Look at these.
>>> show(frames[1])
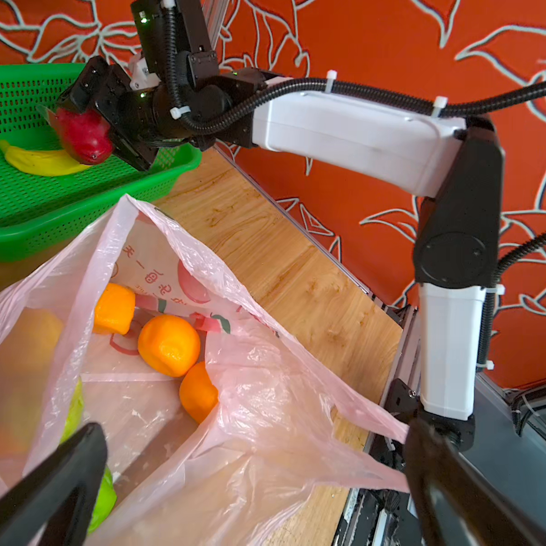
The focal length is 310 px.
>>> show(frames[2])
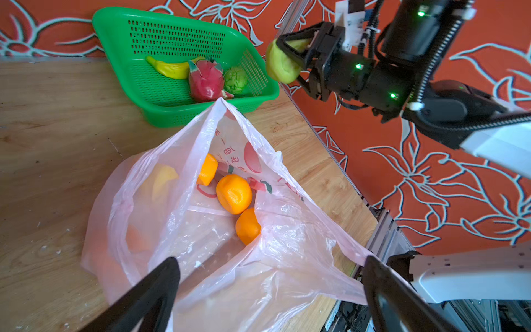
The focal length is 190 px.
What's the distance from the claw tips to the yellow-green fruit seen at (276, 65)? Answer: Around 30.7 centimeters.
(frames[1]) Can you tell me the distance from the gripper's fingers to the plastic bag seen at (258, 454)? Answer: Around 26.4 centimeters.
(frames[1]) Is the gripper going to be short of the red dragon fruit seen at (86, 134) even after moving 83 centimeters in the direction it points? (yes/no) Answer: No.
